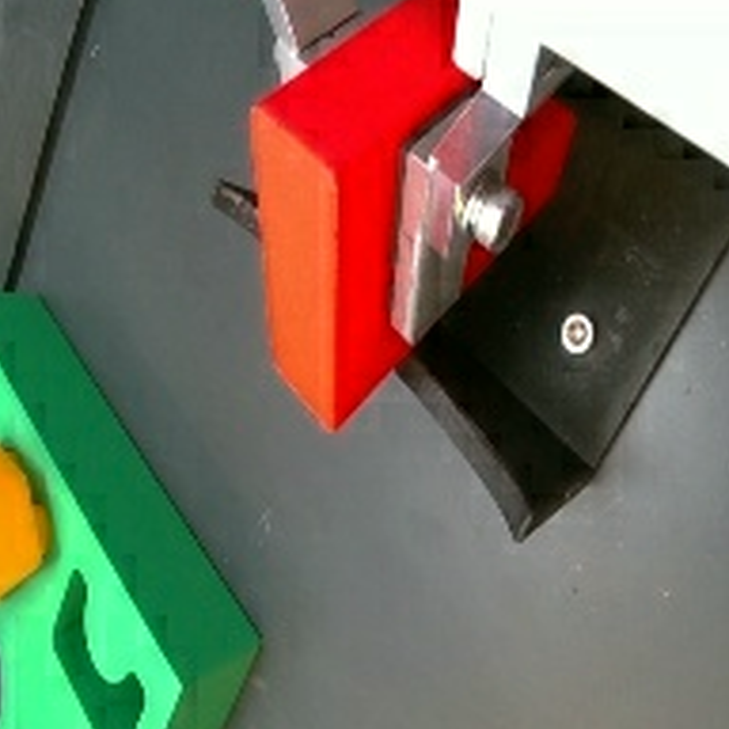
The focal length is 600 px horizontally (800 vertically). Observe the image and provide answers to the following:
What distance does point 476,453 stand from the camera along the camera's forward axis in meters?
0.154

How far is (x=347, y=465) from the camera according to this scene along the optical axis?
0.250 metres

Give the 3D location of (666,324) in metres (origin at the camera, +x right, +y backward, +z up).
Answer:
(0.091, -0.183, 0.009)

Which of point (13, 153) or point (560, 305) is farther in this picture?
point (13, 153)

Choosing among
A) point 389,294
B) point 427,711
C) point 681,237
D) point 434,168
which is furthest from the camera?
point 427,711

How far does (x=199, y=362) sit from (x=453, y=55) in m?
0.204

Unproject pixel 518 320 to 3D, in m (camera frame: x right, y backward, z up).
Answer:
(0.052, -0.206, 0.011)

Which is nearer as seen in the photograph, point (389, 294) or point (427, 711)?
point (389, 294)

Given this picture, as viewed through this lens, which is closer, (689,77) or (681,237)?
(689,77)

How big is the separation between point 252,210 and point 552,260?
0.324ft

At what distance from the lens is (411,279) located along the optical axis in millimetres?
134

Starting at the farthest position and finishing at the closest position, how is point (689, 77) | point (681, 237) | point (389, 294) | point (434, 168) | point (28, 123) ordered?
point (28, 123), point (681, 237), point (389, 294), point (434, 168), point (689, 77)

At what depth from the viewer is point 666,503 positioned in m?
0.189

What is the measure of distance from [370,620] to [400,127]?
0.168 metres

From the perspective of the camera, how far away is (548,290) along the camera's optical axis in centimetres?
20.0

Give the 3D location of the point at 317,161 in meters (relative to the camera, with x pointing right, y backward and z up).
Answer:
(-0.009, -0.114, 0.029)

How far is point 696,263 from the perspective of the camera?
0.586 feet

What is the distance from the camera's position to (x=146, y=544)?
0.273 meters

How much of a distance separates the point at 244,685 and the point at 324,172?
223 millimetres

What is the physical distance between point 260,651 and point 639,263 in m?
0.202

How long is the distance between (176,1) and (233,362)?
0.146 m

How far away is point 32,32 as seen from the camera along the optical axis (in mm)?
333

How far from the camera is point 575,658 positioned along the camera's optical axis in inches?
7.97
